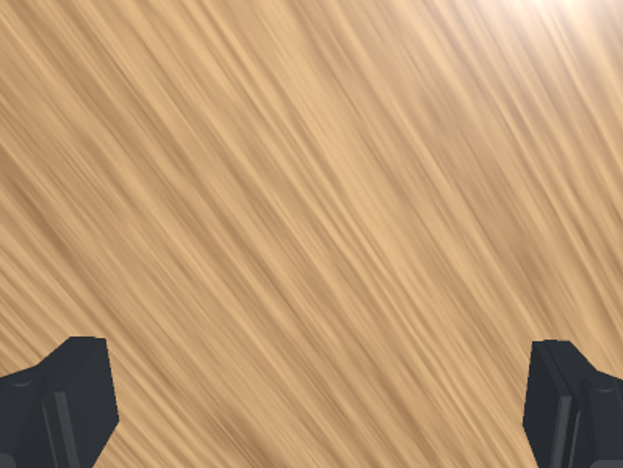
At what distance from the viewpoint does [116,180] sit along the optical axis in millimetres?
231

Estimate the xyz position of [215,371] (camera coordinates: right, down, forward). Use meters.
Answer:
(-0.037, 0.053, 0.252)

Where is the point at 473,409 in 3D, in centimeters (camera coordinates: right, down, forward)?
(6.2, 6.8, 24.7)

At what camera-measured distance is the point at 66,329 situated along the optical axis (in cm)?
25.2

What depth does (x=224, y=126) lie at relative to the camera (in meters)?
0.222

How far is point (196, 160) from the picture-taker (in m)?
0.226

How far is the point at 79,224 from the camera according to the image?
0.238 meters

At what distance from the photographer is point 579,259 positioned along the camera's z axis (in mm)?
225

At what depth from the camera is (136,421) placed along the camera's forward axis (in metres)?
0.263

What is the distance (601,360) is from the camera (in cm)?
23.6

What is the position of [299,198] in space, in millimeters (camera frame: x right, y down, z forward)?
(-4, -12, 227)

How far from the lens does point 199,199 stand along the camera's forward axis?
230mm
